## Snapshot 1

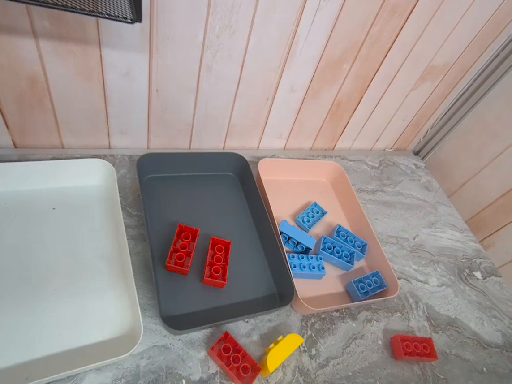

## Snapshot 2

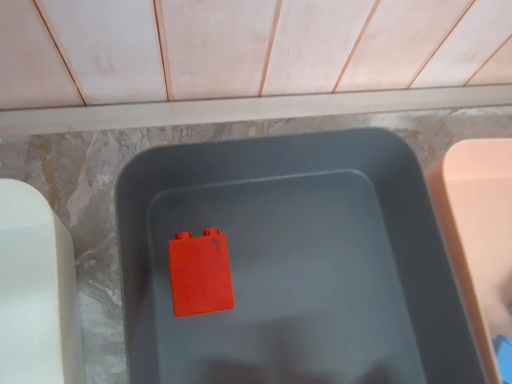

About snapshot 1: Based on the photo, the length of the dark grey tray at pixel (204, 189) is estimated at 0.265 m.
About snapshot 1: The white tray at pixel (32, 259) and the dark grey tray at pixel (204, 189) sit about 0.257 m from each other.
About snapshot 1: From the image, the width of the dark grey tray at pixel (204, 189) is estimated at 0.189 m.
